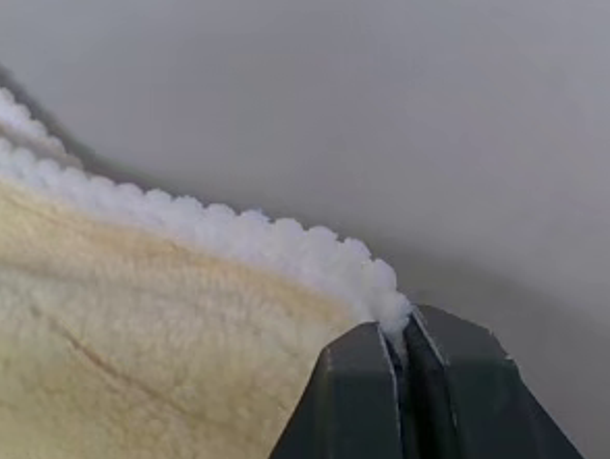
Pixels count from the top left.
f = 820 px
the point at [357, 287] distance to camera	4.0 inches.
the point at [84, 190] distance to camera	5.4 inches.
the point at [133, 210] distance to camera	5.2 inches.
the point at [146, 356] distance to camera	4.6 inches.
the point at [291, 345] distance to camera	4.3 inches.
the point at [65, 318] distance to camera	4.9 inches.
